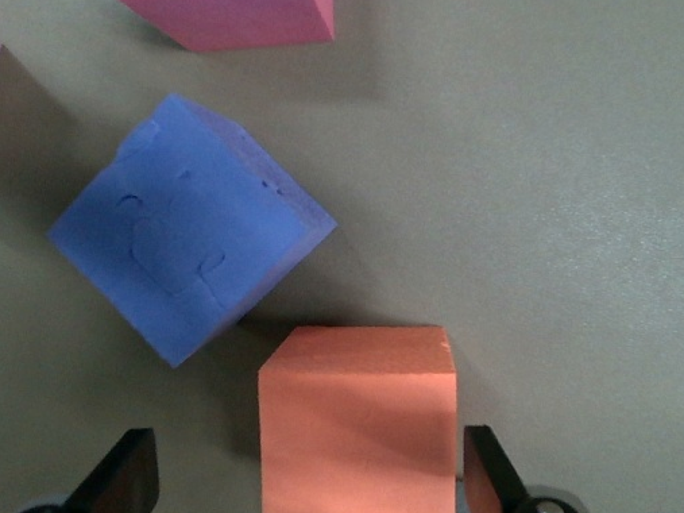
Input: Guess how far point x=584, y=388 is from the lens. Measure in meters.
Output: 0.203 meters.
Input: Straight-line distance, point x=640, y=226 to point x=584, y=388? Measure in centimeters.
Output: 6.6 centimeters.
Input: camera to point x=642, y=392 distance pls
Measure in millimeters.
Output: 201 millimeters.
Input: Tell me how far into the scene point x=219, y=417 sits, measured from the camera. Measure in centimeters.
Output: 22.3 centimeters.
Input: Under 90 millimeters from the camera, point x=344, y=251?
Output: Nope.
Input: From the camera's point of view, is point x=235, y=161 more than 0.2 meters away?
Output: Nope.
